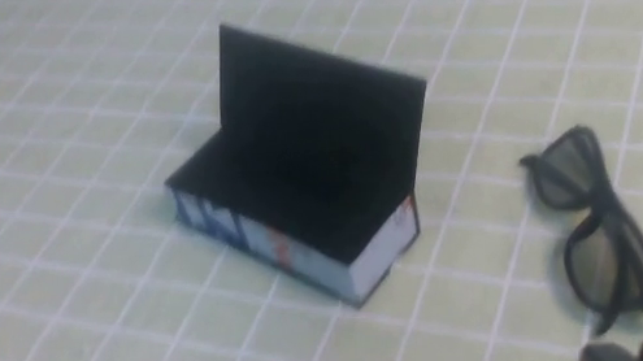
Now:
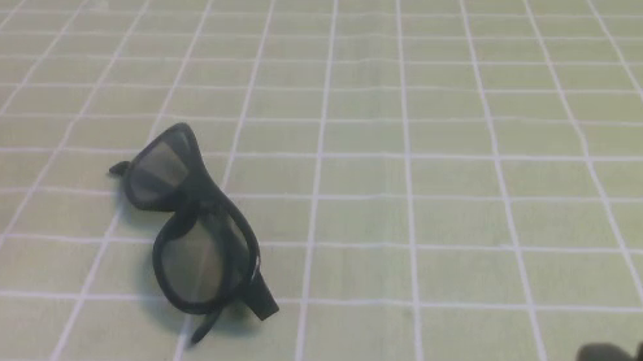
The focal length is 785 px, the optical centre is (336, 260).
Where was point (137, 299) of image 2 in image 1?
[548, 288]
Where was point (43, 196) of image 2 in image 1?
[470, 185]
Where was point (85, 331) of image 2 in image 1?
[513, 313]
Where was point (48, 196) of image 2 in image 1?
[473, 185]
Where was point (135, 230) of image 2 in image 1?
[543, 222]
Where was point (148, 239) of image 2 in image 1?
[554, 233]
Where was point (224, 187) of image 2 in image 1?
[617, 185]
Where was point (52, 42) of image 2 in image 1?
[459, 12]
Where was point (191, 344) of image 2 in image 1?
[595, 336]
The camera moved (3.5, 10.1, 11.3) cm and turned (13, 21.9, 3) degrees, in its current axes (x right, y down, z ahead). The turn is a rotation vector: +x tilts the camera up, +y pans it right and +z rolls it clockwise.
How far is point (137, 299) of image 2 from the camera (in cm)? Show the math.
Same point in image 1: (548, 288)
Lens distortion: small
Without the rotation = (548, 288) rotated by (-13, -21.9, -3) degrees = (249, 466)
Parallax in y = 466 - 299 = 167 px
Pixels from centre = 466 - 260 = 206 px
Depth = (focal length * move down - pixels from centre * move ahead) / parallax = (785 * 10.1 - 206 * 11.3) / 167 = (7928.5 - 2327.8) / 167 = 5600.7 / 167 = 33.5 cm
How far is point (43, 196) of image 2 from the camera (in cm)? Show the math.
Same point in image 1: (470, 185)
Lens distortion: small
Without the rotation = (470, 185) rotated by (-13, -21.9, -3) degrees = (165, 367)
Parallax in y = 367 - 196 = 171 px
Pixels from centre = 367 - 260 = 107 px
Depth = (focal length * move down - pixels from centre * move ahead) / parallax = (785 * 10.1 - 107 * 11.3) / 171 = (7928.5 - 1209.1) / 171 = 6719.4 / 171 = 39.3 cm
